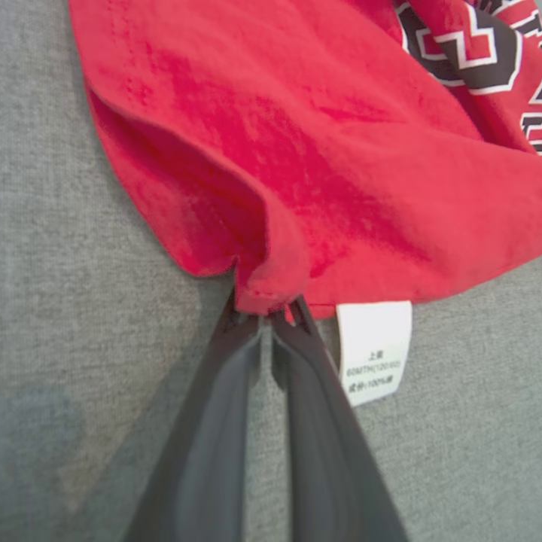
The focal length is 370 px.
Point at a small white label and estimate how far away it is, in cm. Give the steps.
Pixel: (373, 322)
Opposite edges: (374, 303), (378, 398)
Apparent size = √((378 - 374)² + (398 - 303)²) = 95 px
True size ≈ 2.9 cm
Distance = focal length × true size / apparent size = 370 × 2.9 / 95 = 11.3 cm
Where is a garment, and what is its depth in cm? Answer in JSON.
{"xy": [363, 149], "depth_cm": 11.7}
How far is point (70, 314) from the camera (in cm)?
8.0
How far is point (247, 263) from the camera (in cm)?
10.0
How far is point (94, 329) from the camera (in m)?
0.082
